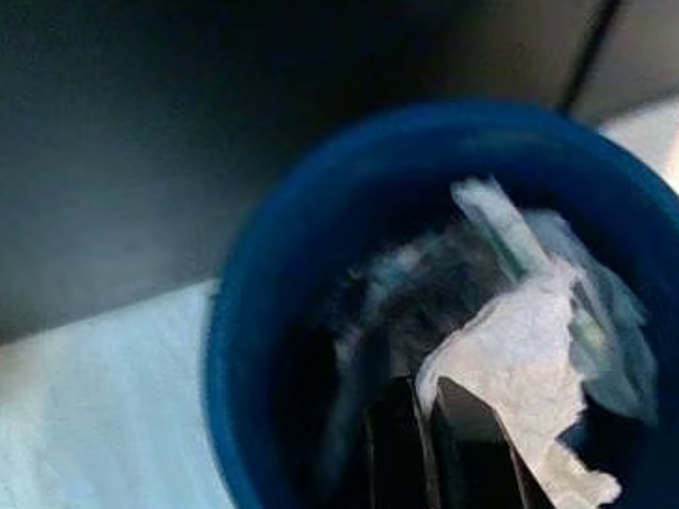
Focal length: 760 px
Work out how far point (99, 317) is from the camera's viewpoint.
about 26.2 inches
Work out how far point (575, 75) is from the camera's viewpoint.
about 21.3 inches
Work out how far point (349, 172) is from the camera's viewpoint.
about 17.5 inches
Work out how far point (127, 467) is from the camera's viewpoint.
about 24.6 inches
Work out how far point (43, 390) is from the camera's viewpoint.
about 25.4 inches
Work out how far point (661, 334) is from the camera's viewpoint.
about 18.0 inches
